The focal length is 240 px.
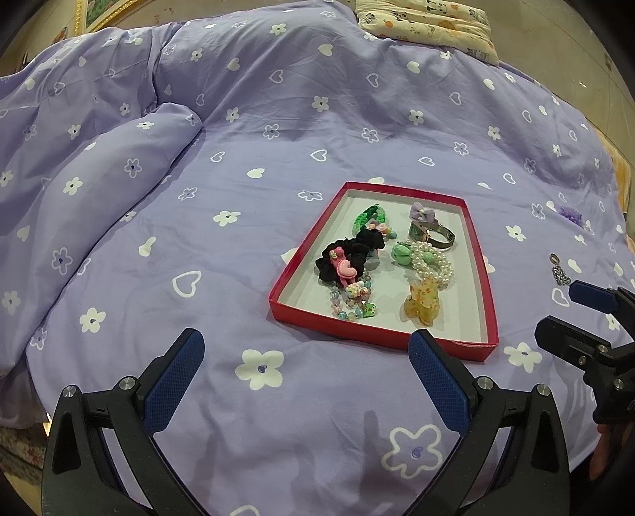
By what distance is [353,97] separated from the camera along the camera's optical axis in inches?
19.10

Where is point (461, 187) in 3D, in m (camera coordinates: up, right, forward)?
(0.147, 0.310, 0.402)

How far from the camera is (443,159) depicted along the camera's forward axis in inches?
18.35

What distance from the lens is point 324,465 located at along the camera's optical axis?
0.13 meters

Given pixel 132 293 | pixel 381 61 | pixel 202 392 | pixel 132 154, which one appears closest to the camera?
pixel 202 392

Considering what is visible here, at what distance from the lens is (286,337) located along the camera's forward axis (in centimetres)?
21.4

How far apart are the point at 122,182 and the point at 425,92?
73.9cm

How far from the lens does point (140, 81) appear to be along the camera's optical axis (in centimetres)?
47.8

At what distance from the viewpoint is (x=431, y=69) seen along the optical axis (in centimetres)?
43.4

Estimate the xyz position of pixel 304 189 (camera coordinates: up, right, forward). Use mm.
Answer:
(129, -4, 426)

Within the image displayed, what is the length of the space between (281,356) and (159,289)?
17.3cm

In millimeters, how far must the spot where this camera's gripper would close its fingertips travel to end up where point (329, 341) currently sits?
87

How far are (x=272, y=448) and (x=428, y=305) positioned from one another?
178mm

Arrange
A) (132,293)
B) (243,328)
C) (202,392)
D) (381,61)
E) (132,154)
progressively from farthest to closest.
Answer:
(381,61) > (132,154) > (132,293) > (243,328) > (202,392)

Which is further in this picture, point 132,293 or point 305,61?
point 305,61

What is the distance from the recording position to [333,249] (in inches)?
10.76

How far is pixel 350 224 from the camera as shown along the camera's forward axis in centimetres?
35.1

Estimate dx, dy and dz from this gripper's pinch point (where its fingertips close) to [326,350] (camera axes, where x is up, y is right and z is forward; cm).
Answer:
(-4.2, 1.8, 7.1)

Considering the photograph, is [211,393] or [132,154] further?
[132,154]

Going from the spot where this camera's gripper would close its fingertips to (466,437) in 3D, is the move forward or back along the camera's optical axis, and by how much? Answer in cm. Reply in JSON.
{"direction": "back", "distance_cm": 8.8}

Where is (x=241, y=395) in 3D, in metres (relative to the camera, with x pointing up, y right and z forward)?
(-0.112, -0.054, 0.177)

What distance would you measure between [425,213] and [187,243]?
1.153 feet

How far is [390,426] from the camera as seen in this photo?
137 millimetres

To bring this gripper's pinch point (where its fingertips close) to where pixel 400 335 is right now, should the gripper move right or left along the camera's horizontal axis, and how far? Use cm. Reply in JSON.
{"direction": "right", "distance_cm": 7.5}

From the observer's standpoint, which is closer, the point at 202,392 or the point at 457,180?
the point at 202,392

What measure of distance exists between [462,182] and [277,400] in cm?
50.2

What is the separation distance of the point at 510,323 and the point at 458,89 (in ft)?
2.04
